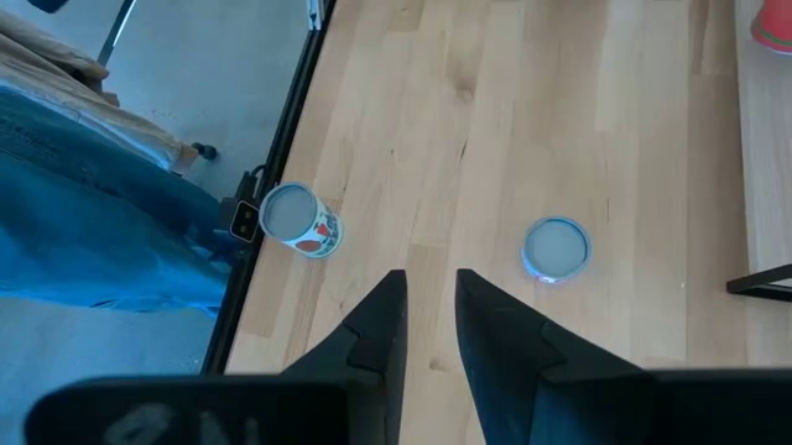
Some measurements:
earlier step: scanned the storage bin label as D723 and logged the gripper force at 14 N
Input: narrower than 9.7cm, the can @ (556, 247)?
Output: Yes
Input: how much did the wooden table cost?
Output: i can't tell its price from a photo.
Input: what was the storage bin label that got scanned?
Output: the bin label was D723.
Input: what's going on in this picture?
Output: a dark two-fingered gripper is pointing down at a light wooden table with a couple of grey-topped cans on it, and someone in blue trousers is off to the left.
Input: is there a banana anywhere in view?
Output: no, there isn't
